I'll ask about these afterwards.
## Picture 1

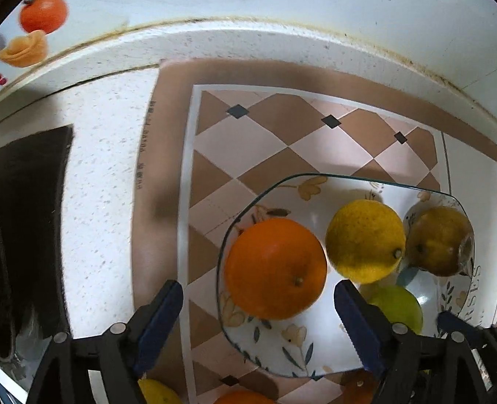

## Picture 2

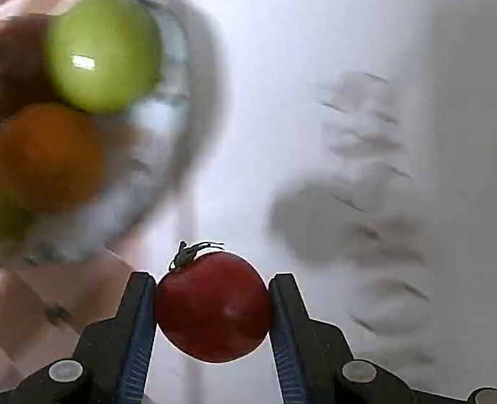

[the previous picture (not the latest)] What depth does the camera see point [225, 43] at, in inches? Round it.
approximately 7 in
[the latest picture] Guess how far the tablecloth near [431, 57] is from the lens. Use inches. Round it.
approximately 7 in
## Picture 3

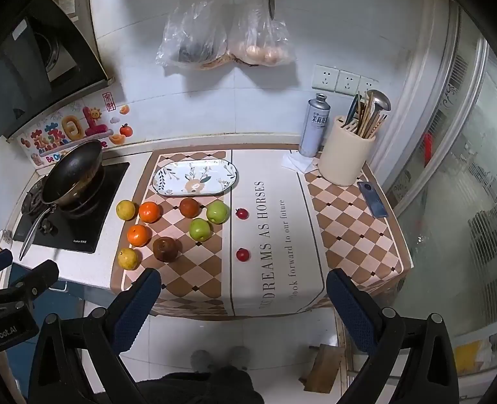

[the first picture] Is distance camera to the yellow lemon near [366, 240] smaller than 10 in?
yes
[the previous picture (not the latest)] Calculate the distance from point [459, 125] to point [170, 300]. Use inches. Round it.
approximately 6 in
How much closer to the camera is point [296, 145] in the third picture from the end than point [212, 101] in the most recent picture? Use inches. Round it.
18 in
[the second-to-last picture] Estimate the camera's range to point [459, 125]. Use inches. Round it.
approximately 7 in
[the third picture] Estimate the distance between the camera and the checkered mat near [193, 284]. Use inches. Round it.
approximately 17 in
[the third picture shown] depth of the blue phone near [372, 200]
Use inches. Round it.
approximately 24 in
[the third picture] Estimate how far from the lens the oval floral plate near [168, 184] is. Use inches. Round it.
approximately 25 in
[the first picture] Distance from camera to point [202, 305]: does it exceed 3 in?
yes
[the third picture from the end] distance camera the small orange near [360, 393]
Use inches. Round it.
approximately 5 in
